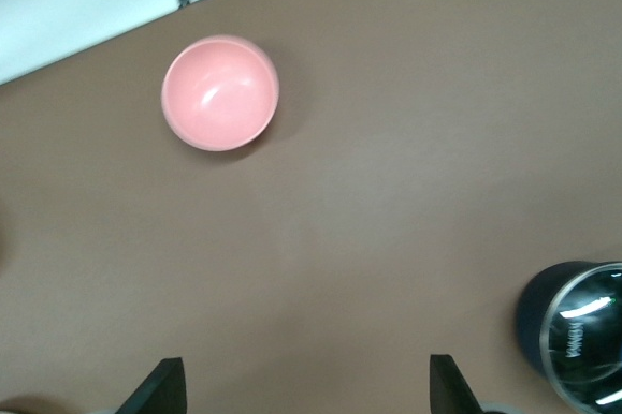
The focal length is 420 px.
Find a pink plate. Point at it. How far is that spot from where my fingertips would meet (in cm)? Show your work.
Where the fingertips would meet: at (308, 364), depth ≈ 16.4 cm
Pink plate: at (219, 92), depth ≈ 53.9 cm
Ahead = object depth - fingertip depth = 53.9 - 16.4 = 37.5 cm
Right of the fingertips ≈ -14.0 cm
Down from the fingertips ≈ -21.6 cm
Total distance = √(ahead² + right² + down²) = √(37.5² + (-14.0)² + (-21.6)²) = 45.5 cm
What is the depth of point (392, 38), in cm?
54.1
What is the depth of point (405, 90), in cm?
53.8
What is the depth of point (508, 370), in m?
0.521
